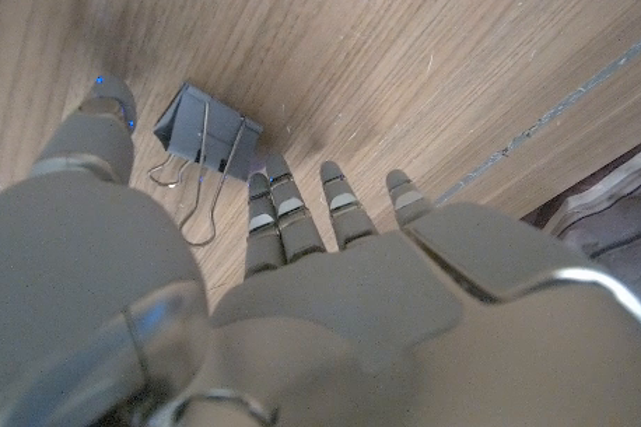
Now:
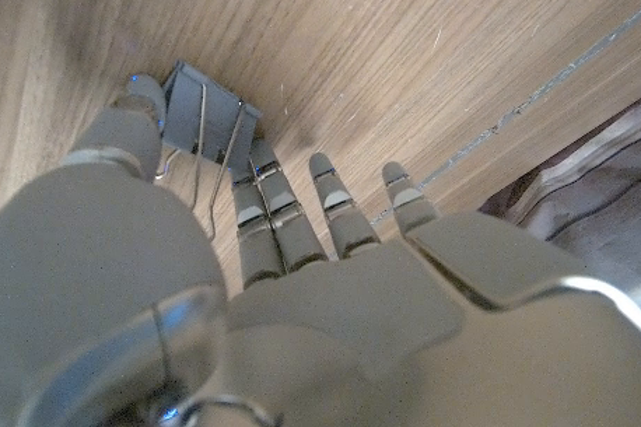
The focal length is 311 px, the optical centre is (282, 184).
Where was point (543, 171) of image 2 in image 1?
[570, 197]
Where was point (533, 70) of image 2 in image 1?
[539, 93]
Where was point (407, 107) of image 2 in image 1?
[408, 127]
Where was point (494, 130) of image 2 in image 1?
[505, 153]
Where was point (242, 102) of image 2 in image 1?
[244, 118]
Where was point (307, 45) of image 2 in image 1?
[304, 70]
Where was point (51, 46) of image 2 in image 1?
[87, 71]
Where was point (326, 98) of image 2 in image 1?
[326, 117]
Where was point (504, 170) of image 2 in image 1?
[524, 194]
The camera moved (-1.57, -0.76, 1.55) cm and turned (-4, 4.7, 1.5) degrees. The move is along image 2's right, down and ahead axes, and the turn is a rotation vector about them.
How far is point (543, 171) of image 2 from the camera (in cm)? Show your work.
Same point in image 1: (570, 197)
Lens distortion: small
Corrected for the turn = (570, 197) rotated by (4, -4.7, -1.5) degrees = (526, 168)
Shift in x = 526 - 543 = -17 px
Pixels from centre = 526 - 282 = 244 px
Depth = (focal length * move right - pixels from centre * move ahead) / shift = (311 * (-1.57) - 244 * 1.55) / (-17) = (-488.27 - 378.2) / (-17) = -866.47 / (-17) = 51.0 cm
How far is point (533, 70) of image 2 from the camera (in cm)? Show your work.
Same point in image 1: (539, 93)
Lens distortion: small, but non-square pixels can throw off triangulation
Depth by eye ~ 25.5 cm
